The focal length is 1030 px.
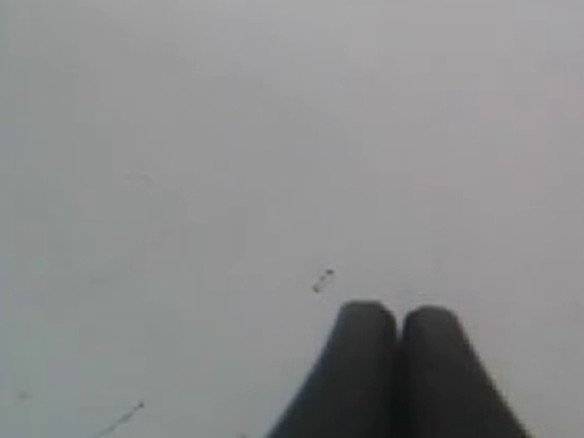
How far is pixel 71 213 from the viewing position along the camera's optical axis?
314mm

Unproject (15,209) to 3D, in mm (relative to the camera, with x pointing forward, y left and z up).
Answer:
(314, 80, 3)

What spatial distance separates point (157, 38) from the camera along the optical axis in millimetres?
333

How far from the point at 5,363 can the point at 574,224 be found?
16.9 centimetres

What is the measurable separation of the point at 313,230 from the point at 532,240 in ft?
0.22

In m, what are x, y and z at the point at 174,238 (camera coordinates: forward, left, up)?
(0.310, 0.034, -0.006)

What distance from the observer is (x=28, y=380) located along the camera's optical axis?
298 millimetres

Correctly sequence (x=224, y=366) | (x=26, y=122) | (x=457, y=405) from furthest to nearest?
(x=26, y=122) > (x=224, y=366) > (x=457, y=405)

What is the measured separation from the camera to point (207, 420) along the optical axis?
293 millimetres

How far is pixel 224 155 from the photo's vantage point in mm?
318

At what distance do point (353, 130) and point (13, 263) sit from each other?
0.11 m

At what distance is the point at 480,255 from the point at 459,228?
0.01 meters

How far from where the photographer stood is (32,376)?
0.30 meters

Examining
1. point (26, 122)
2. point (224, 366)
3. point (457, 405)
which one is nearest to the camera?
point (457, 405)

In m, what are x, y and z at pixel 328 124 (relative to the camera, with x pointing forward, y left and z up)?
(0.321, -0.011, 0.030)

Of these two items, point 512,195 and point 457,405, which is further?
point 512,195

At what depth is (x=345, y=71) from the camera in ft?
1.07

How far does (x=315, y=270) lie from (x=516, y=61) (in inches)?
3.75

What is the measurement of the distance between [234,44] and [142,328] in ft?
0.31

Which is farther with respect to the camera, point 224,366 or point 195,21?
point 195,21

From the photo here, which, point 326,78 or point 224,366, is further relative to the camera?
point 326,78

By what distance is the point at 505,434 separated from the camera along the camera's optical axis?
9.2cm

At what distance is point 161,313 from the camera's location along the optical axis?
0.30 m
